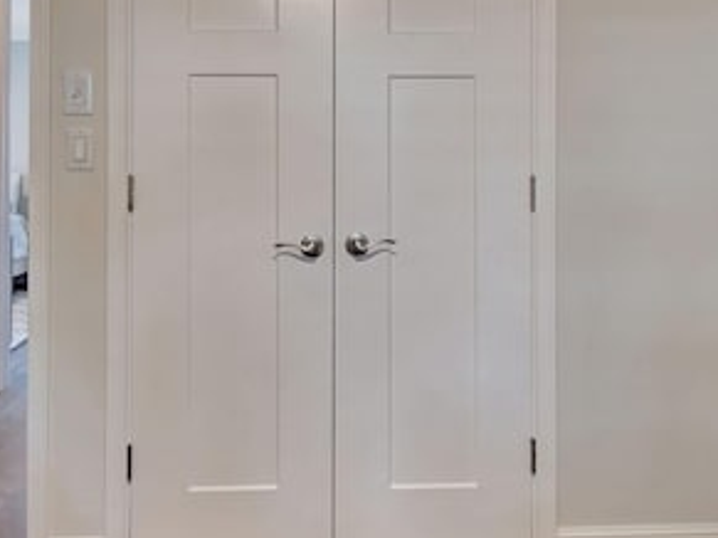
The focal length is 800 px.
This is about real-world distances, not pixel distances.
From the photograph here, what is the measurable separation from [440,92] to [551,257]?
56 centimetres

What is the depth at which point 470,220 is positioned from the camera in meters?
2.26

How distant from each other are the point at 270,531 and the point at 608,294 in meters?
1.17

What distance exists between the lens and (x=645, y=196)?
7.53 feet

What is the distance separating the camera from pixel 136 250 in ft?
7.17

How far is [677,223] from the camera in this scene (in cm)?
231

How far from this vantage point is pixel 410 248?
226cm

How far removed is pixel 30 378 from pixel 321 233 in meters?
0.90

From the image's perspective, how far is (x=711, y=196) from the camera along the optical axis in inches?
91.1

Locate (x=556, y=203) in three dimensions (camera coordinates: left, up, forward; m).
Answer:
(-0.56, 0.19, 2.26)

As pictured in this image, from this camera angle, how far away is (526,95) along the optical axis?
7.35ft

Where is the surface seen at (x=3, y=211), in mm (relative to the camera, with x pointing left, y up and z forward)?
(1817, 300, 3999)

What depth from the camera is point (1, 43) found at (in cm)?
396

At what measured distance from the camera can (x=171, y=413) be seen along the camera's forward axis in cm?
223

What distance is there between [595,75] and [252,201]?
1036 mm

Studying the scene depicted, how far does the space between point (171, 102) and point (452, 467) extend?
1298 millimetres

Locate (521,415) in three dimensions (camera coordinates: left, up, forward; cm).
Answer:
(-46, -41, 231)

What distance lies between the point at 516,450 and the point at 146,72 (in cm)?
149
